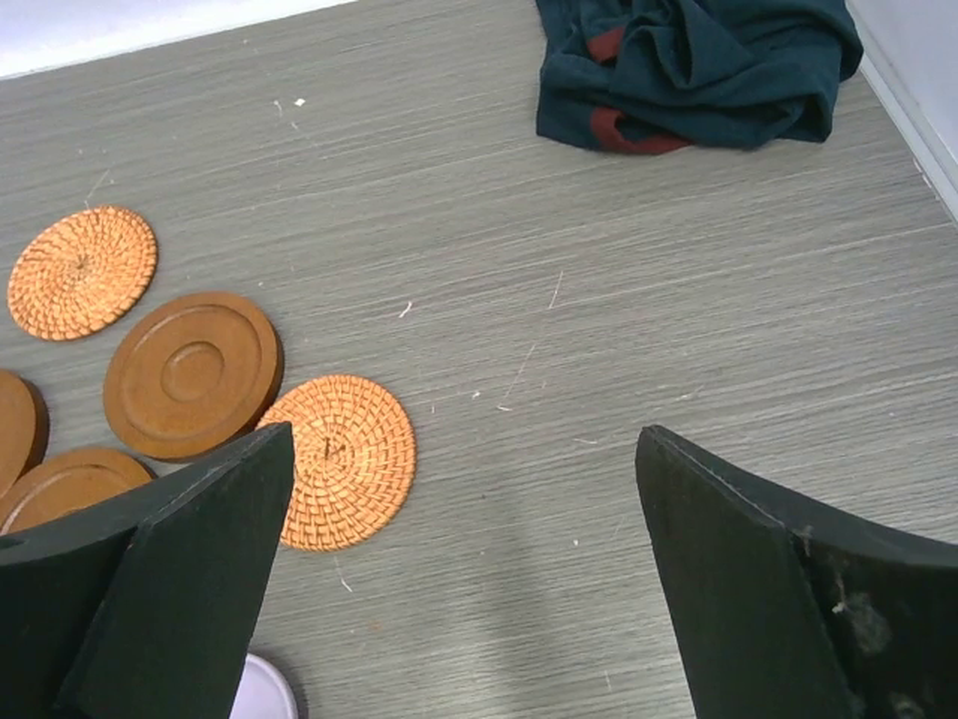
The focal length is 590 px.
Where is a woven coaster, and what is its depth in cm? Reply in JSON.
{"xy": [337, 457], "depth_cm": 32.4}
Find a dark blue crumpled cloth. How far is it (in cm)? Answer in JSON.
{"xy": [690, 68], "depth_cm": 33.7}
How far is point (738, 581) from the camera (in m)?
0.093
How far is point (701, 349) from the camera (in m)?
0.330
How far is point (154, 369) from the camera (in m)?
0.358
